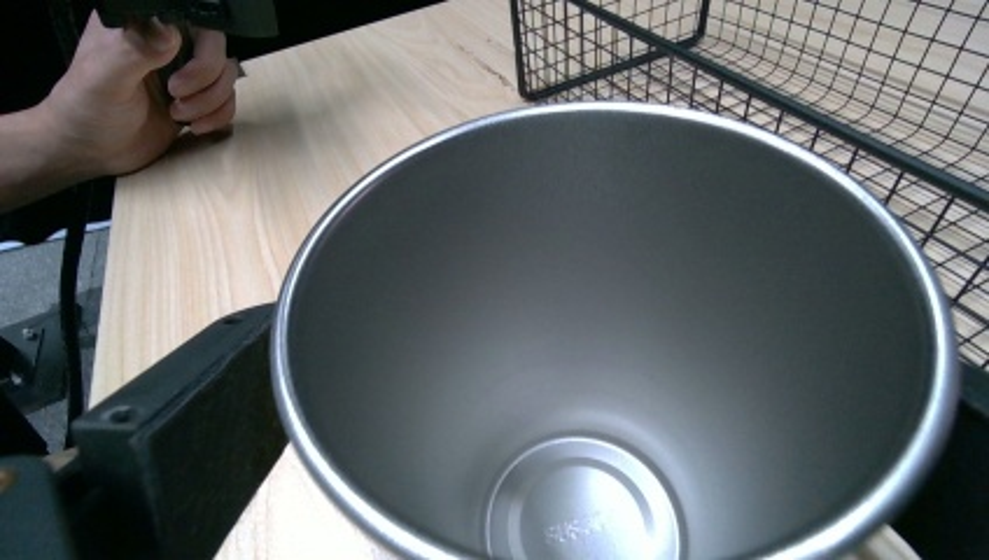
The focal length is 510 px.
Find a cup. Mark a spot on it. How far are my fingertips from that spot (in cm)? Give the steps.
Where the fingertips would meet: at (533, 309), depth ≈ 11.2 cm
Cup: at (607, 351), depth ≈ 12.7 cm
Forward = object depth - fingertip depth = 12.7 - 11.2 = 1.5 cm
Right of the fingertips ≈ 2.0 cm
Down from the fingertips ≈ 1.1 cm
Distance = sqrt(forward^2 + right^2 + down^2) = sqrt(1.5^2 + 2.0^2 + 1.1^2) = 2.7 cm
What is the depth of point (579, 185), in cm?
10.6
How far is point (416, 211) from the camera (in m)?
0.099
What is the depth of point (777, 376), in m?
0.095
